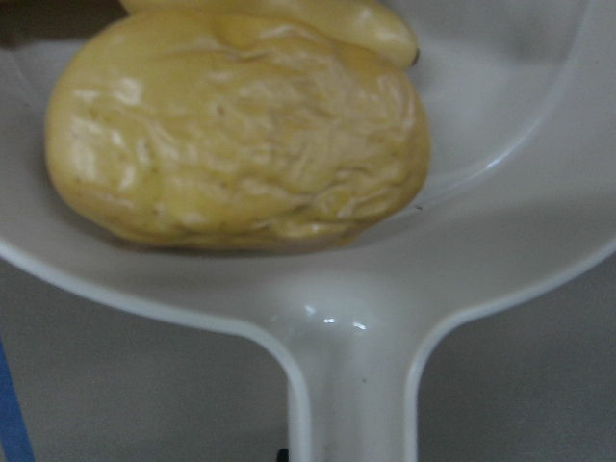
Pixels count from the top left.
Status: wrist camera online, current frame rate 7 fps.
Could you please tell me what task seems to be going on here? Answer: It looks like food-like items are being placed into or taken out of a white container with a handle.
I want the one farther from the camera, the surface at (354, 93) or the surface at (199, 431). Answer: the surface at (199, 431)
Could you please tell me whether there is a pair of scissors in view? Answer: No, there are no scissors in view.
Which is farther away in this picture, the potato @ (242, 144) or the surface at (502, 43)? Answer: the surface at (502, 43)
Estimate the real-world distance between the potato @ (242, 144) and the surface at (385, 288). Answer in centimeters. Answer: approximately 5.4 centimetres
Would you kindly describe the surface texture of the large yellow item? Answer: Its surface is shiny and wrinkled, with creases and small dimples.
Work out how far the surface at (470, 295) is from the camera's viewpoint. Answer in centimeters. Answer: approximately 11.4 centimetres
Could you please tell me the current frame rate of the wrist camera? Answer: The current frame rate is 7 fps.
